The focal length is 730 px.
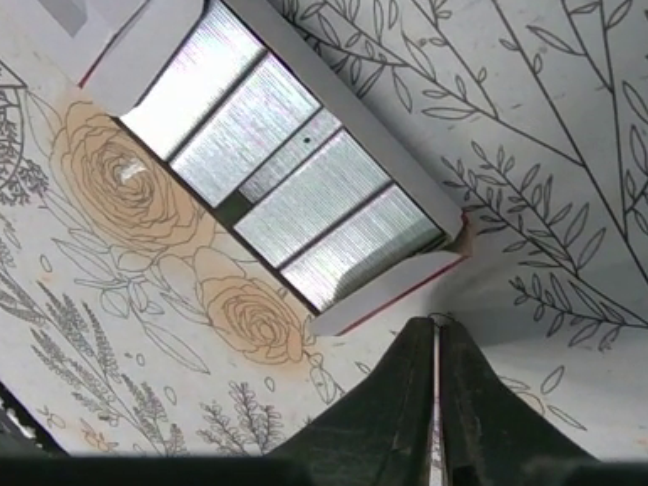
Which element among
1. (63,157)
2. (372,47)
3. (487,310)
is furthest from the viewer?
(63,157)

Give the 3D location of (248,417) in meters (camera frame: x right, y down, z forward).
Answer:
(-0.019, 0.047, 0.199)

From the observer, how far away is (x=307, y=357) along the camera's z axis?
0.570ft

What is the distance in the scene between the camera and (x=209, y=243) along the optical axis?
16.6 centimetres

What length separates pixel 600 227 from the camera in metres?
0.12

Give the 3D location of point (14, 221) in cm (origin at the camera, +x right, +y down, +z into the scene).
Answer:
(-7.5, -0.5, 19.3)

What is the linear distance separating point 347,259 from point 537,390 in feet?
0.16

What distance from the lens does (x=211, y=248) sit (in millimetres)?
167

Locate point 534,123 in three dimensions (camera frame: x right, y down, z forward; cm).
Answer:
(3.4, -1.9, 11.5)

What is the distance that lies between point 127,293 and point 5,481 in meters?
0.16

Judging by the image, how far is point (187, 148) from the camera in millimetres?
140

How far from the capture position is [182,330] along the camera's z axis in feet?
0.62

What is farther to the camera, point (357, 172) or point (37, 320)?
point (37, 320)

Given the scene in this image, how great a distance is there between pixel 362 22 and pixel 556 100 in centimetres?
3.4

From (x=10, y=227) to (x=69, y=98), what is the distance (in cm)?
5.1

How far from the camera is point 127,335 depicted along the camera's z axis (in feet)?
0.66

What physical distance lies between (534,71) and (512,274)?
4.1 centimetres

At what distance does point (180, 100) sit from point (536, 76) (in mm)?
62

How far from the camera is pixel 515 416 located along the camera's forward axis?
0.289 feet

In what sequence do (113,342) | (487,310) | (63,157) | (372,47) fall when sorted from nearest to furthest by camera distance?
(372,47)
(487,310)
(63,157)
(113,342)

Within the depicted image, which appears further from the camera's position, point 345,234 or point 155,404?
point 155,404

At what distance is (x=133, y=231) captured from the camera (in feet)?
0.58
